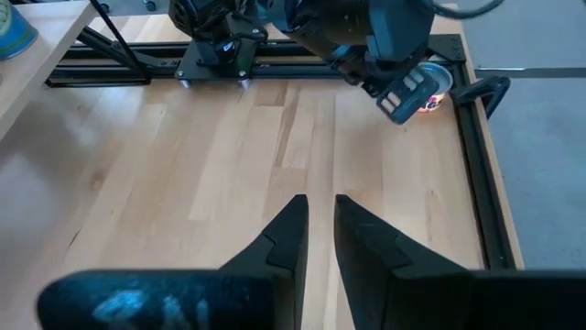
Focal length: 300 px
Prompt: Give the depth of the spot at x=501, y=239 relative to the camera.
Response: 0.297 m

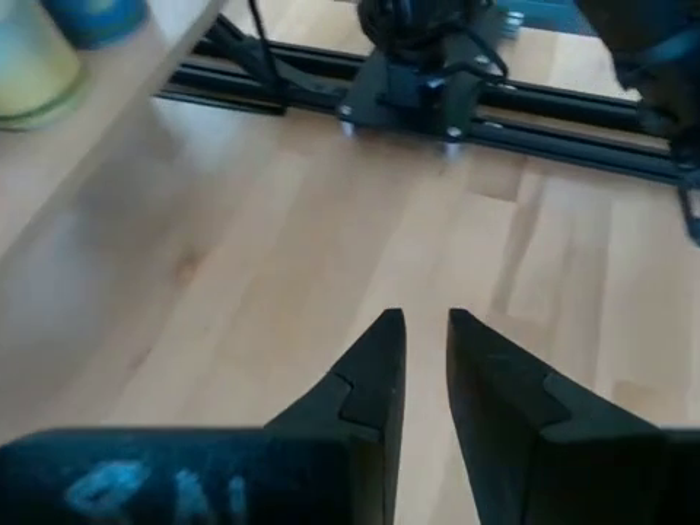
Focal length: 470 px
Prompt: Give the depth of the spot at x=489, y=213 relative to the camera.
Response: 0.399 m

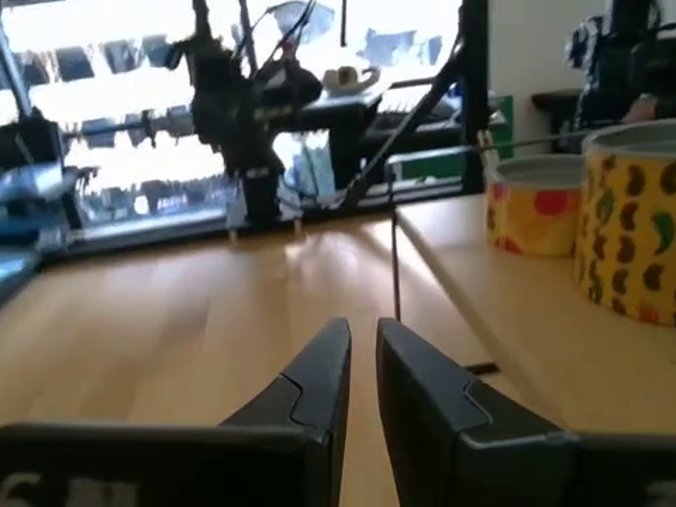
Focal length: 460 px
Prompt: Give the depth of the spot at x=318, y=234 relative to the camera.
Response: 0.706 m

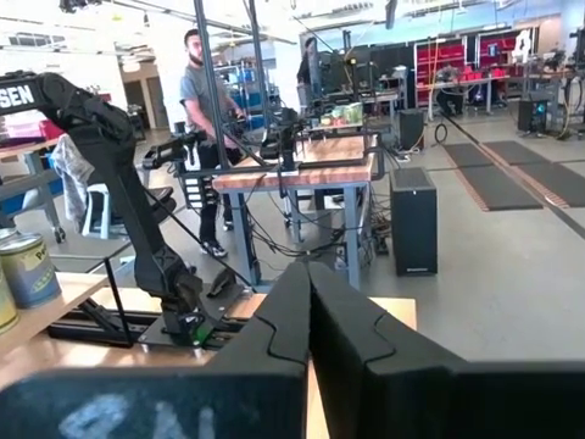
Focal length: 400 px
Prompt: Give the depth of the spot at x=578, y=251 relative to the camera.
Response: 2.702 m

